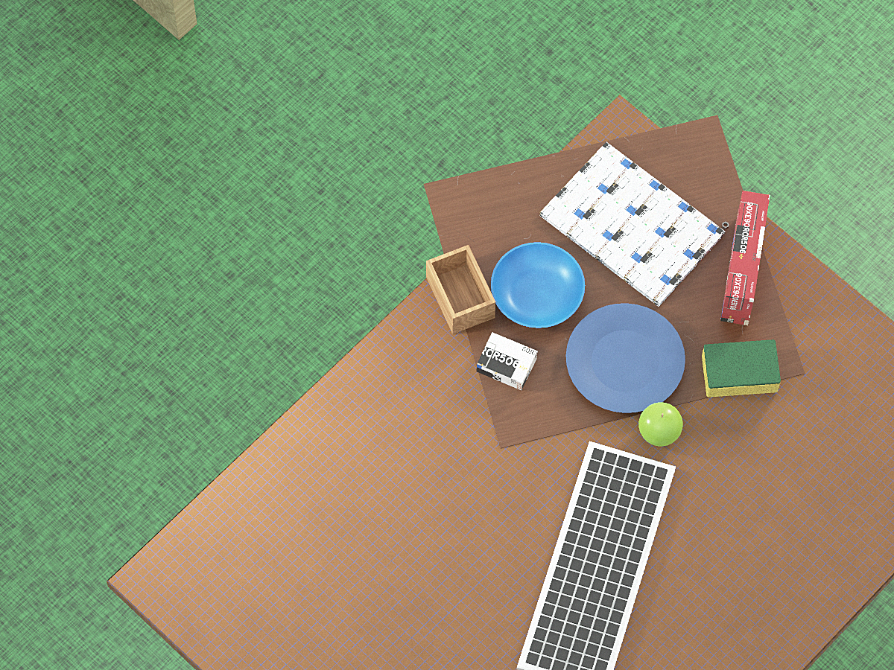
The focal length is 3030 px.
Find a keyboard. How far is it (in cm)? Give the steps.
Pixel: (597, 562)
Endpoints: (553, 554), (640, 581)
Apparent size = sqrt((640 - 553)^2 + (581 - 554)^2) = 91 px
Actual size ≈ 12.9 cm
Distance from the camera = focal length * actual size / apparent size = 3030 * 12.9 / 91 = 429.5 cm
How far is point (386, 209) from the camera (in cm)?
556.7
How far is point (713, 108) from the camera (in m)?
5.66
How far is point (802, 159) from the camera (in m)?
5.61
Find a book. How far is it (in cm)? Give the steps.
Pixel: (632, 223)
Endpoints: (572, 177), (692, 269)
Apparent size = sqrt((692 - 572)^2 + (269 - 177)^2) = 151 px
Actual size ≈ 23.0 cm
Distance from the camera = focal length * actual size / apparent size = 3030 * 23.0 / 151 = 461.5 cm
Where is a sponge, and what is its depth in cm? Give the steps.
Pixel: (740, 368)
Endpoints: (703, 371), (778, 365)
Apparent size = sqrt((778 - 703)^2 + (371 - 365)^2) = 75 px
Actual size ≈ 10.9 cm
Distance from the camera = focal length * actual size / apparent size = 3030 * 10.9 / 75 = 440.4 cm
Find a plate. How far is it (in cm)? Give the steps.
Pixel: (625, 357)
Endpoints: (572, 381), (677, 333)
Apparent size = sqrt((677 - 572)^2 + (381 - 333)^2) = 115 px
Actual size ≈ 17.3 cm
Distance from the camera = focal length * actual size / apparent size = 3030 * 17.3 / 115 = 455.8 cm
